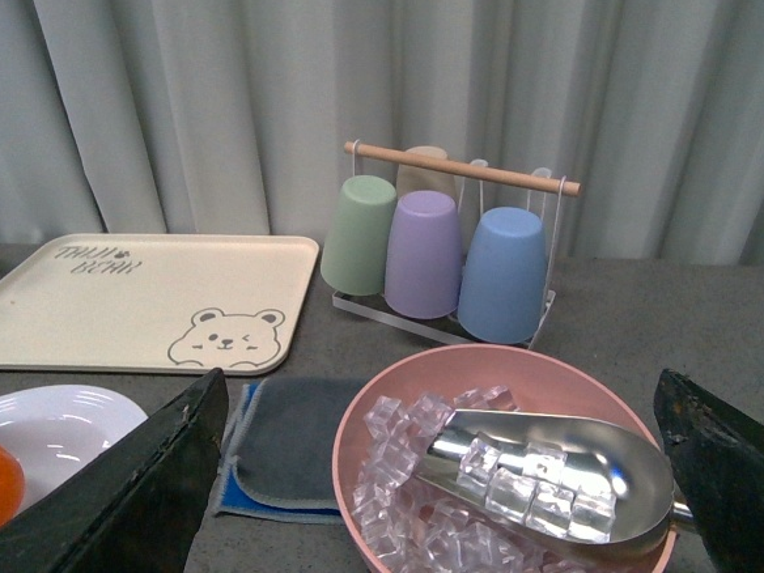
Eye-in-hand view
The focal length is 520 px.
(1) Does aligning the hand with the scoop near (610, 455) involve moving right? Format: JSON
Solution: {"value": true}
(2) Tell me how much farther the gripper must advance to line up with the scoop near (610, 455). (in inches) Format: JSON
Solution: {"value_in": 5.3}
